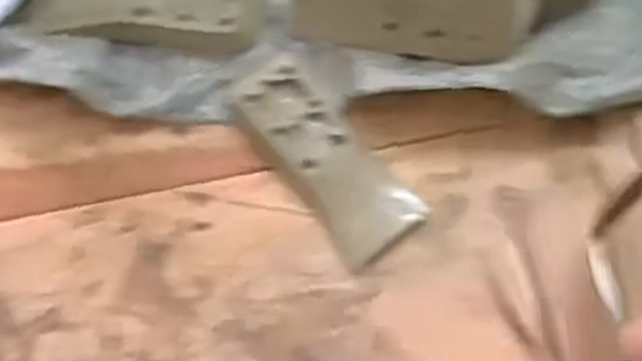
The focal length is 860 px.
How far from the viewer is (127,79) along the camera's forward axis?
1.327 ft

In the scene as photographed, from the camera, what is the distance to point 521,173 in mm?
404

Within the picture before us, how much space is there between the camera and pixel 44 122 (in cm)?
41.0

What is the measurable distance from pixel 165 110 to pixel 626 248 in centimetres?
21.4

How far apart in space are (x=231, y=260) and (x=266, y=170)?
0.047m

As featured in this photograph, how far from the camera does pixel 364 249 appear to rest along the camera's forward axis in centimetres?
38.3

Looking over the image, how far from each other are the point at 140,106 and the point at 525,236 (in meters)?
0.186

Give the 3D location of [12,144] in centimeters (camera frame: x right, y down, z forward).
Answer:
(-14.8, -1.7, 40.9)

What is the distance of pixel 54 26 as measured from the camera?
38.9 cm

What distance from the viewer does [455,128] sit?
1.381 ft

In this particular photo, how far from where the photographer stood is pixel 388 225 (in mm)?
379

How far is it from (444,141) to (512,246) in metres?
0.063

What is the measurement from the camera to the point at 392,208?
1.241 ft

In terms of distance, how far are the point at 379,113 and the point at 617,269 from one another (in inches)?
5.26

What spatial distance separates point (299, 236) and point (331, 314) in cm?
3.9

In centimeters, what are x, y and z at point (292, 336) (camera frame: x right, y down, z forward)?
(-1.2, 6.7, 37.6)

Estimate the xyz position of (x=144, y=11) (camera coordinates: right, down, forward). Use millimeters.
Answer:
(-83, -79, 399)

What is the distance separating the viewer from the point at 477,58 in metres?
0.392
